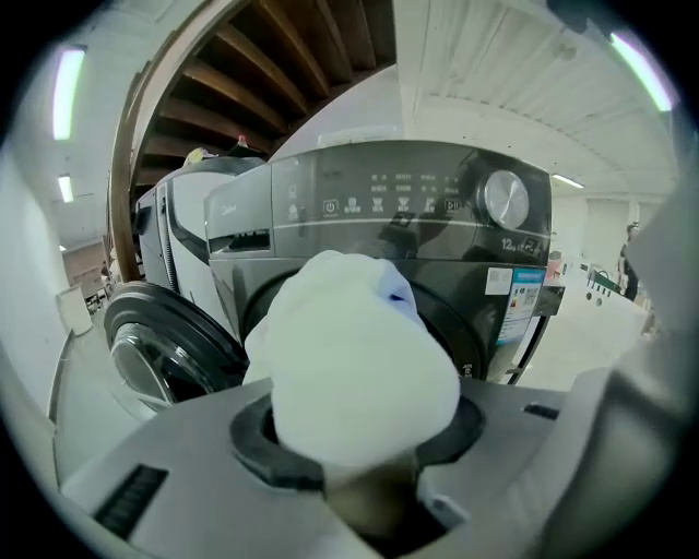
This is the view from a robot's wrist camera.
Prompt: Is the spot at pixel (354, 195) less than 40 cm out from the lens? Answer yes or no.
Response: yes

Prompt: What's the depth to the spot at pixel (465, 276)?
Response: The camera is 17.1 cm from the spot at pixel (465, 276).

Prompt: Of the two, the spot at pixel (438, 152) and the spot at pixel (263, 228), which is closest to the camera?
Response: The spot at pixel (438, 152), by the look of it.

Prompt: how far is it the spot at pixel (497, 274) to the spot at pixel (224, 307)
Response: About 47.3 cm.

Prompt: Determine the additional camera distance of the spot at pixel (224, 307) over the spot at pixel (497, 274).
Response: It's 13.6 cm farther away.

